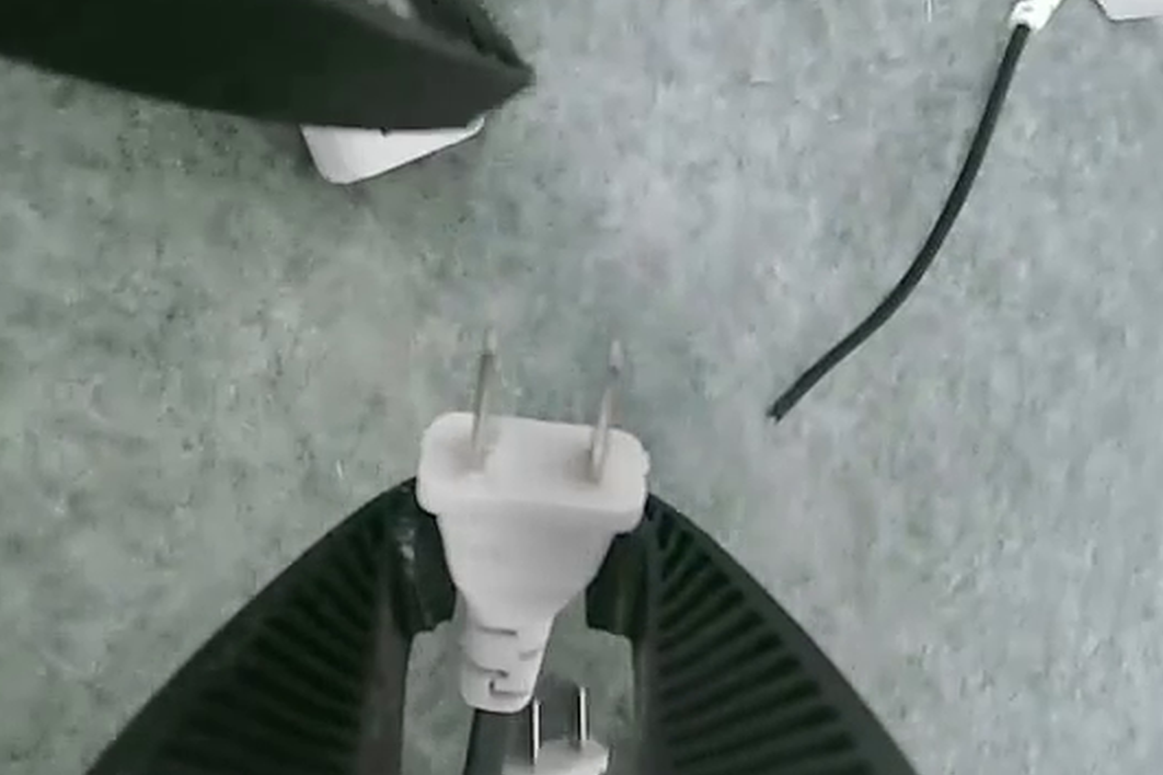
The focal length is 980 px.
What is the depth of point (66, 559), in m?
0.180
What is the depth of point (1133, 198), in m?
0.323
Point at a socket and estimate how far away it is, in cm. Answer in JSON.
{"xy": [399, 152], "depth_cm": 18.2}
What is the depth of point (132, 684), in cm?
18.7
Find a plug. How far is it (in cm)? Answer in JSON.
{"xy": [531, 473], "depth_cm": 10.7}
